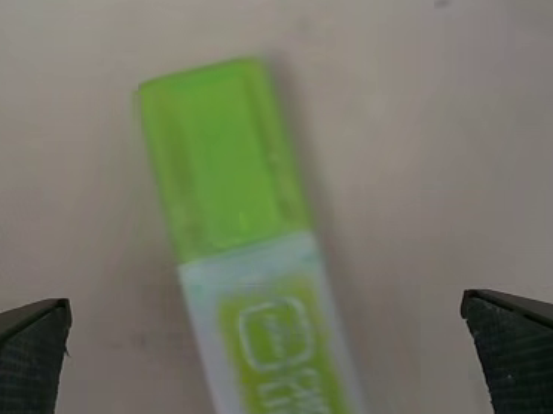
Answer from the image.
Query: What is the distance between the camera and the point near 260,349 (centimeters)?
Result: 10.2 centimetres.
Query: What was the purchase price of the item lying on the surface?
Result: The photo cannot tell.
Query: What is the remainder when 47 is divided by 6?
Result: The remainder is 5.
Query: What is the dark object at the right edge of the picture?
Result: A gripper finger.
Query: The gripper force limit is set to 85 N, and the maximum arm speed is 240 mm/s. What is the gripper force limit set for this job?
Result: The gripper force limit is 85 N.
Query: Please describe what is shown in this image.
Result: The image shows a blurry green and white object with a printed label lying on a plain pale surface between two dark gripper fingers.
